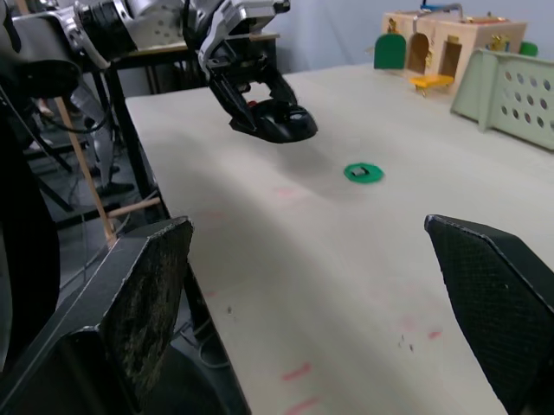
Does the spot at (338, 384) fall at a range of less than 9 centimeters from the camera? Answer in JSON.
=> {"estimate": false}
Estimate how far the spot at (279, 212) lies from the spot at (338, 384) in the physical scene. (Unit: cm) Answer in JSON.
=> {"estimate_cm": 19.2}
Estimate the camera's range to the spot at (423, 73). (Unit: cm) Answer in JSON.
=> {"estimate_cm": 73.9}
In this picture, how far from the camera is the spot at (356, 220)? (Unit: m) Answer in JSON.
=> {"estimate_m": 0.349}
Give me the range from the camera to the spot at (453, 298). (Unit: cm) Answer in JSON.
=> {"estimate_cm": 8.8}
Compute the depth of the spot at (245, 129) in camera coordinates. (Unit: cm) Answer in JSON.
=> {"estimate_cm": 40.1}
